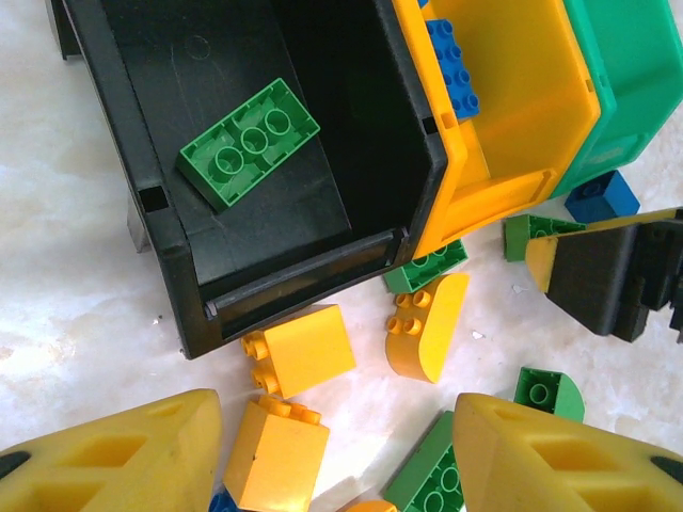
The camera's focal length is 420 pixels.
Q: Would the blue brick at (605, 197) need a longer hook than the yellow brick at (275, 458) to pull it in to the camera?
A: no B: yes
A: B
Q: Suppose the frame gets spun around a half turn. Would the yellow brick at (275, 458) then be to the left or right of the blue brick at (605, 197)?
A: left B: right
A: B
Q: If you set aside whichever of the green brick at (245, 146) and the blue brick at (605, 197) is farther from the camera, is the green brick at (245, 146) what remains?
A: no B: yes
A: B
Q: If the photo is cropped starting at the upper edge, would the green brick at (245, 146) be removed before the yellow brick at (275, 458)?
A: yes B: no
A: A
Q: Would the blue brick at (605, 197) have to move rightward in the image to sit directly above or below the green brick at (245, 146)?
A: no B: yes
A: A
